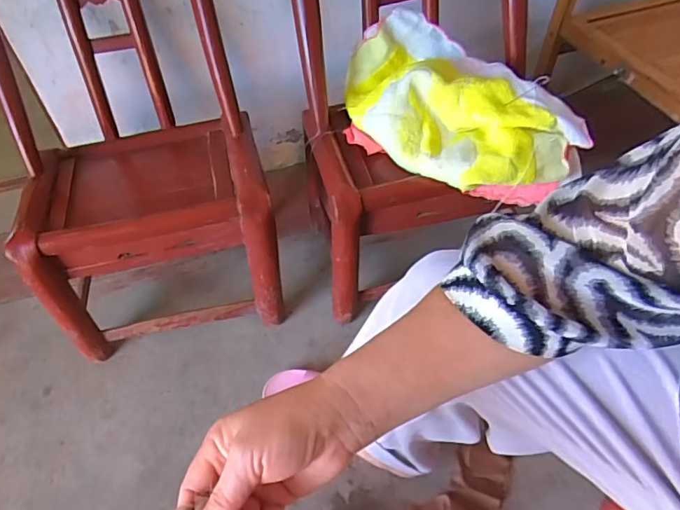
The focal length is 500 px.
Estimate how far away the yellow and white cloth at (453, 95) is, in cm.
74.5
